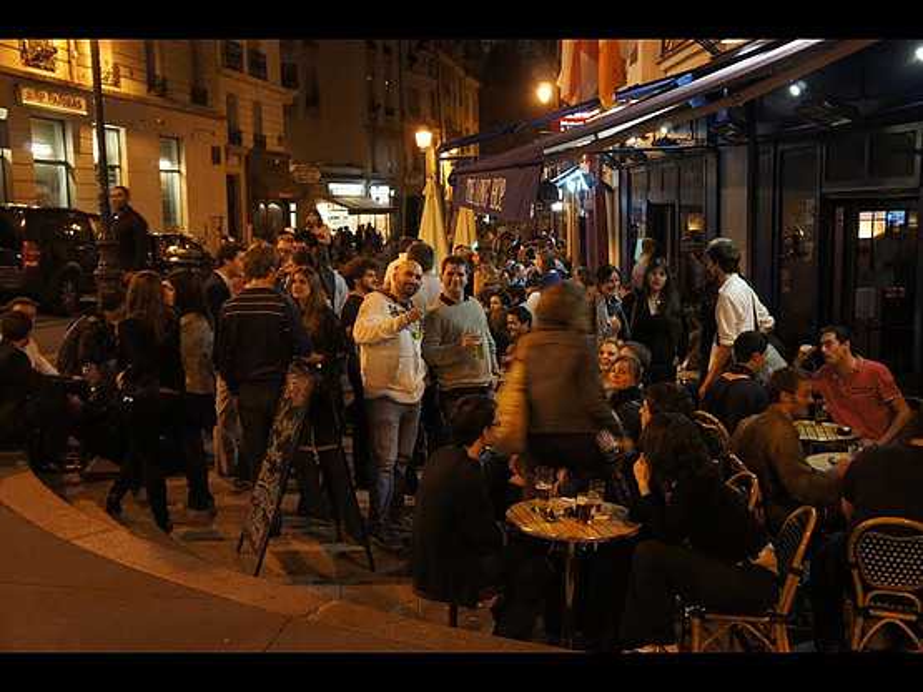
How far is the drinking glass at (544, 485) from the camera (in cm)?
569.5
